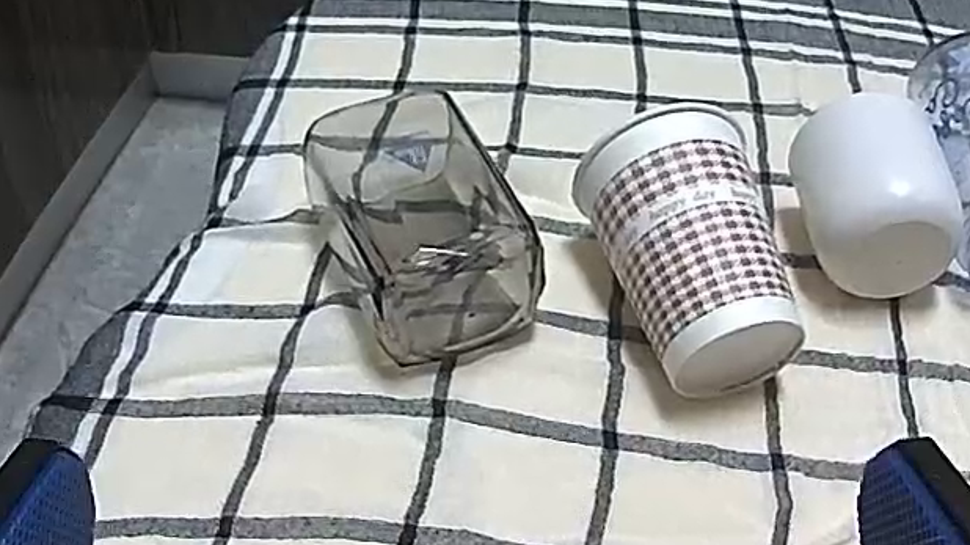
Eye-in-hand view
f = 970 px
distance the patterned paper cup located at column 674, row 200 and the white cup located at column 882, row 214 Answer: 3.4 inches
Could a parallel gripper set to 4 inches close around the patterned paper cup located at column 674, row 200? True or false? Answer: True
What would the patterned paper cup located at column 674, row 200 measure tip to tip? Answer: 4.2 inches
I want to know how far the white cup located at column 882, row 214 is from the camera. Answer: 13.6 inches
